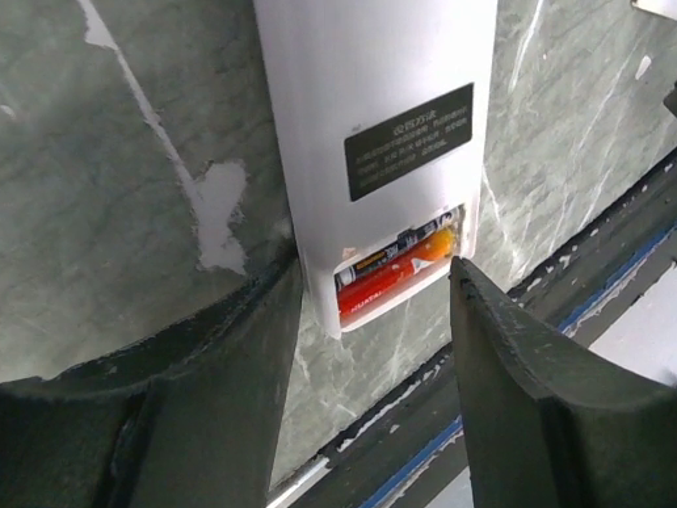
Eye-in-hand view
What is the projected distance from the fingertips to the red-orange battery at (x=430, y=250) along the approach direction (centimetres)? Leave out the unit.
1.0
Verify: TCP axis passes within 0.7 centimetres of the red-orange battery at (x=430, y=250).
No.
